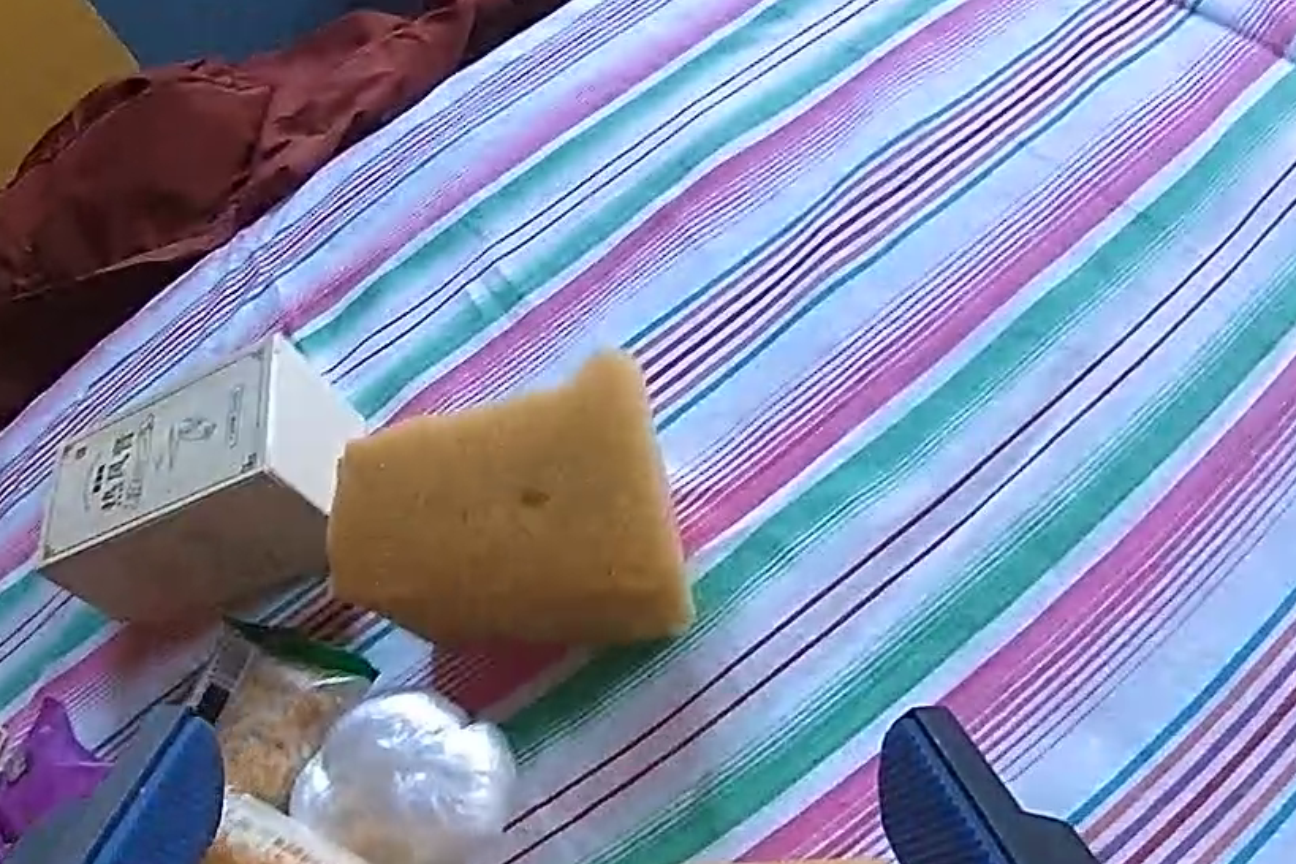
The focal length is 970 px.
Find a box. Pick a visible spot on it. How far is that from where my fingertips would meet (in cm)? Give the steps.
Where the fingertips would meet: at (555, 711), depth ≈ 12.9 cm
Box: at (187, 507), depth ≈ 26.0 cm
Forward = object depth - fingertip depth = 26.0 - 12.9 = 13.1 cm
Right of the fingertips ≈ -10.2 cm
Down from the fingertips ≈ -1.9 cm
Distance = √(forward² + right² + down²) = √(13.1² + (-10.2)² + (-1.9)²) = 16.7 cm
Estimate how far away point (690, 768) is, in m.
0.207
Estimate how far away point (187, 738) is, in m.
0.105
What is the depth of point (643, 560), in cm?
19.7
